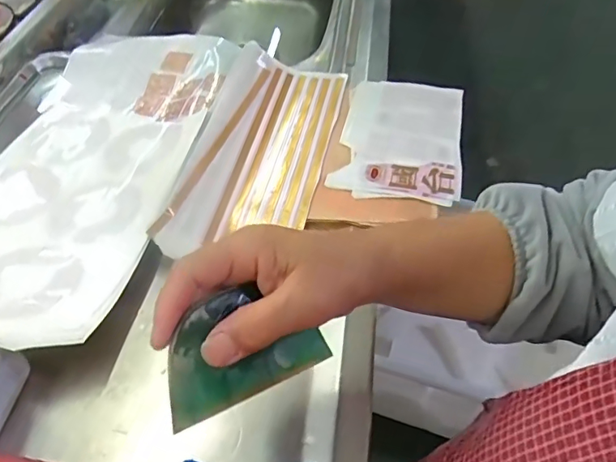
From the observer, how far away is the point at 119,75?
64.5 cm

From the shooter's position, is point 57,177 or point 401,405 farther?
point 401,405

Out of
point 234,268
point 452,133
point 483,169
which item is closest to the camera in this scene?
point 234,268

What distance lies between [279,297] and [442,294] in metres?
0.12

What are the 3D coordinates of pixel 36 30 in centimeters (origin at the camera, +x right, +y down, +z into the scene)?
(-36.6, -27.0, 68.3)

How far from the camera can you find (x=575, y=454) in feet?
0.78

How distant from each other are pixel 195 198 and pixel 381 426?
753 millimetres

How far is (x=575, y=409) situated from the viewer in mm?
249

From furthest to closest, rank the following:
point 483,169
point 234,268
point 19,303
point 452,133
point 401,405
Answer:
1. point 483,169
2. point 401,405
3. point 452,133
4. point 19,303
5. point 234,268

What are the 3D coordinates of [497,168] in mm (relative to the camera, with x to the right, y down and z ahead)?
(611, -203, 1705)

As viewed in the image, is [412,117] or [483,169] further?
[483,169]

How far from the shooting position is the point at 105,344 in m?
0.40

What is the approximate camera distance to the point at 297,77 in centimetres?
65.1

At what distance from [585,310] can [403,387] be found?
0.66m

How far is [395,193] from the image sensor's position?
49.8 cm

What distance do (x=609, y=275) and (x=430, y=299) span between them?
0.356ft

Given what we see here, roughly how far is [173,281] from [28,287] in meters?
0.22

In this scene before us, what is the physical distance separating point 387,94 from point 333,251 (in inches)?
14.75

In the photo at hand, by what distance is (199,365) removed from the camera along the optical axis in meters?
0.26

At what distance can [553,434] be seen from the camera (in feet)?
0.83

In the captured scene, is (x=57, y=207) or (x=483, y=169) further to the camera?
(x=483, y=169)

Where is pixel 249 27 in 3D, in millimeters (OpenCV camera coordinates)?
(-106, -367, 933)

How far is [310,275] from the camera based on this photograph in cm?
27.1
